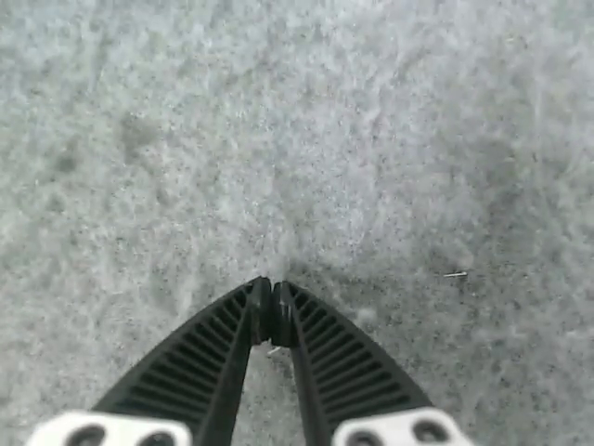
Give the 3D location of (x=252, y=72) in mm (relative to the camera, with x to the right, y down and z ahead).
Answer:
(-18, -51, 141)

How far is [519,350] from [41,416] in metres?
0.15

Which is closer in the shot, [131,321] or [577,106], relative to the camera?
[131,321]

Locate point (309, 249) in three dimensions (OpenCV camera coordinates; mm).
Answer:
(1, 9, 137)

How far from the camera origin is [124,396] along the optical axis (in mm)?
78

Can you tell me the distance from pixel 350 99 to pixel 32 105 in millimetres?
103

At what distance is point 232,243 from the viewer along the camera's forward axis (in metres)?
0.14

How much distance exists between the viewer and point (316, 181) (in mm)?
140

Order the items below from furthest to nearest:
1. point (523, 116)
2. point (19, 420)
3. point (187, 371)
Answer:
point (523, 116)
point (19, 420)
point (187, 371)

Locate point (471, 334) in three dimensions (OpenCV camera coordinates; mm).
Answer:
(55, 37, 140)

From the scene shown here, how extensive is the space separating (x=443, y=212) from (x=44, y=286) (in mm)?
130

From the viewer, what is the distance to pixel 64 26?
0.14 meters

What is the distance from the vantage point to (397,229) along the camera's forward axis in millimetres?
141

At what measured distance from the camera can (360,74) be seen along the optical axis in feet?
0.47

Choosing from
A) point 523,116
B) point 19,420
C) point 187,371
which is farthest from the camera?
point 523,116

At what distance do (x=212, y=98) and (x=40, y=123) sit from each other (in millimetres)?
55

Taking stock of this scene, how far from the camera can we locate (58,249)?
0.427ft

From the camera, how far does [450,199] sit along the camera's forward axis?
14.3cm

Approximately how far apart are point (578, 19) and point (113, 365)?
20.0cm

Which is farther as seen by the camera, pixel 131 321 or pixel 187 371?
pixel 131 321

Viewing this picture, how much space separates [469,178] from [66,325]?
13.8 centimetres

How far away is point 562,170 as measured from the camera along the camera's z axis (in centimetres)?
14.7
